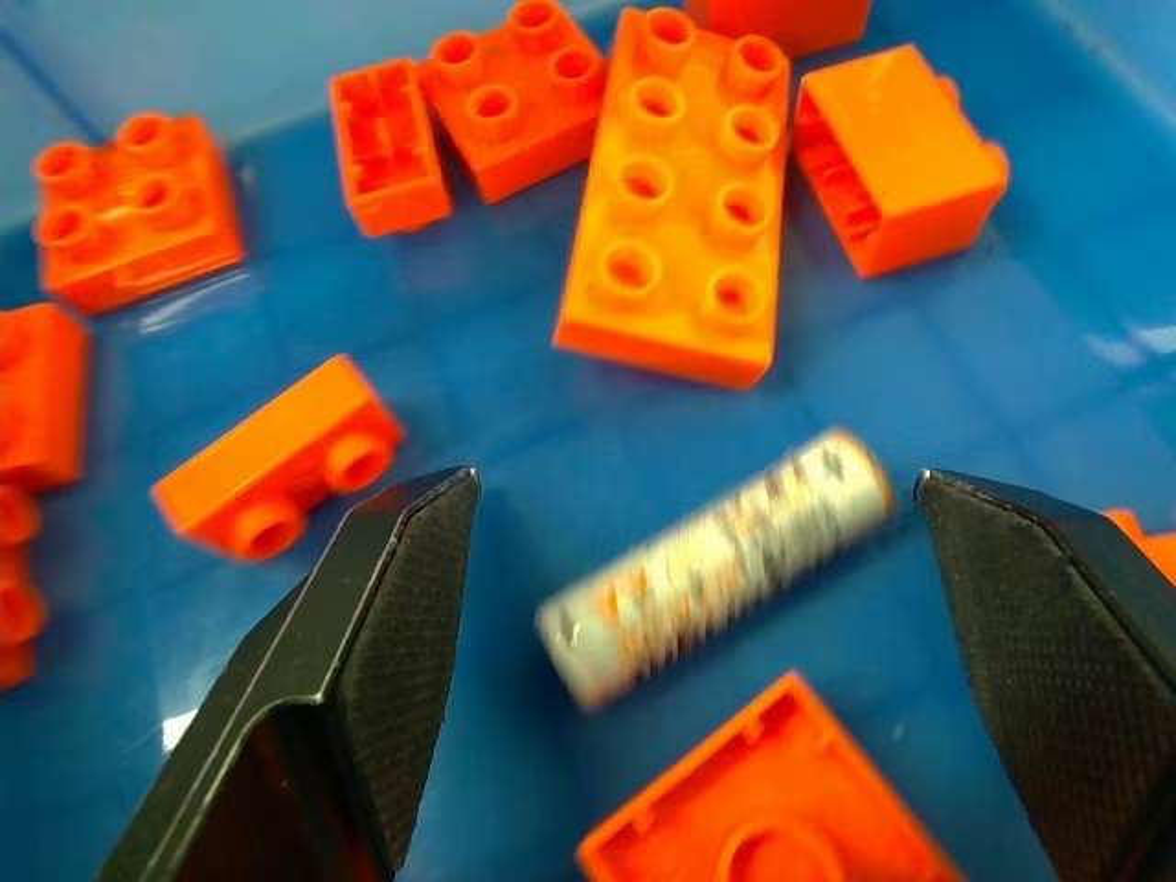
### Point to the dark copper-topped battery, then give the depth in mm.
I don't see a dark copper-topped battery.

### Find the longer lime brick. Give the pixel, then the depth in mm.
I can't see the longer lime brick here.

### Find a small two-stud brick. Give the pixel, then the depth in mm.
(276,484), 103 mm

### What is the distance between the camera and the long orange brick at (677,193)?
114 mm

